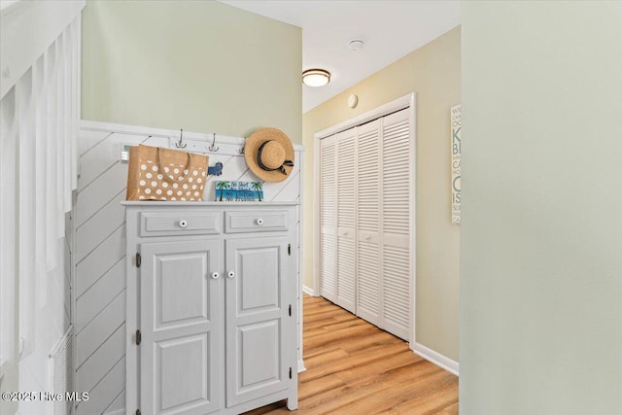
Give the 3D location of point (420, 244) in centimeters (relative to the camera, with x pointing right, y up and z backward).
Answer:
(96, -32, -279)

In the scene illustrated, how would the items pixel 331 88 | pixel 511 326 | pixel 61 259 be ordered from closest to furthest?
pixel 511 326, pixel 61 259, pixel 331 88

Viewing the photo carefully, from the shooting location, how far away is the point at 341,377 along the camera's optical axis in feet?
7.63

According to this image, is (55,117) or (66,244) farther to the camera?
(66,244)

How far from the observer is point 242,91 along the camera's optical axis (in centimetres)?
230

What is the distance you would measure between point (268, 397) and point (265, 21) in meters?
2.54

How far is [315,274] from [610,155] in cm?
413

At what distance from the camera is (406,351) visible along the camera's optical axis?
9.12 feet

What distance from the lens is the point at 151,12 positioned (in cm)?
201

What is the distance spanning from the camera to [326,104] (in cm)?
417

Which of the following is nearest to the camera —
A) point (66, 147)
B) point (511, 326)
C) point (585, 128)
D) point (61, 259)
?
point (585, 128)

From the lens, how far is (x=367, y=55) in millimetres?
2947

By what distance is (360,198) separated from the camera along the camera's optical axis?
3.60 m

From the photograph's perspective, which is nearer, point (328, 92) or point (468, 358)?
point (468, 358)

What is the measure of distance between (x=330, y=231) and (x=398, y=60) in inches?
83.9

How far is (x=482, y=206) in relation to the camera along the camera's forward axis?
1.72ft

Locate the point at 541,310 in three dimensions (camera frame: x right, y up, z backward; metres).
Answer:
(0.32, -0.14, -0.45)

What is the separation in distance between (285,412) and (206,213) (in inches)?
50.6

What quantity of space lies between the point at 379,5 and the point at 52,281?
99.7 inches

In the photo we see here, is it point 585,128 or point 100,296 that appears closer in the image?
point 585,128

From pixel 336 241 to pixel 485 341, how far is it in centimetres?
351

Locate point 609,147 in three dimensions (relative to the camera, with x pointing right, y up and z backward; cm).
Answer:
(36, 7, -38)

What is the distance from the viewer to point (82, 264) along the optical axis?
1790mm
